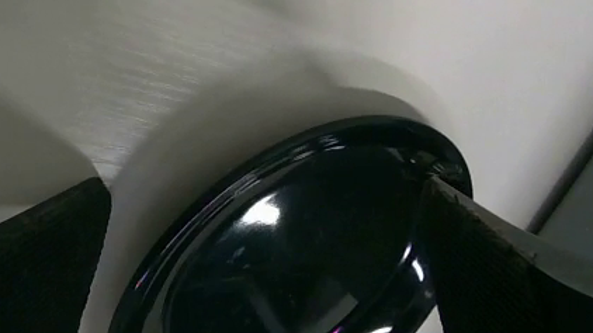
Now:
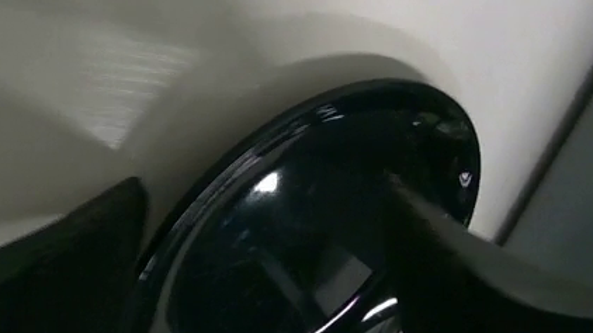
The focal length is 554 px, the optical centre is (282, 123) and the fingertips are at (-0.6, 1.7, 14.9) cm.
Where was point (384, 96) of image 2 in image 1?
[385, 132]
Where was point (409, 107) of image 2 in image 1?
[408, 145]
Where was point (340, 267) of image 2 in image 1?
[327, 295]
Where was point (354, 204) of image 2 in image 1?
[352, 231]
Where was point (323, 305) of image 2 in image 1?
out of view
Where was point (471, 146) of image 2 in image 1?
[464, 187]
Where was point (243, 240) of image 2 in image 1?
[239, 257]
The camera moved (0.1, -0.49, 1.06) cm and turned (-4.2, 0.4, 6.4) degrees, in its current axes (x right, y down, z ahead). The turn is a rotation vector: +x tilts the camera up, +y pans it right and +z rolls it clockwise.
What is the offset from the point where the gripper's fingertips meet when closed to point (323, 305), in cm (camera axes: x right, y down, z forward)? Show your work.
Match in image 1: out of view, so can't triangulate
Estimated depth ~ 18.2 cm
Right of the camera = (x - centre x) * depth / focal length = (323 - 282) * 18.2 / 554 = 1.3 cm
Down from the camera = (y - centre y) * depth / focal length = (305 - 123) * 18.2 / 554 = 6.0 cm
Offset = (right, down, depth) - fingertips = (1.3, 6.0, 18.2) - (-0.6, 1.7, 14.9) = (1.9, 4.3, 3.3) cm
Between the fingers? no
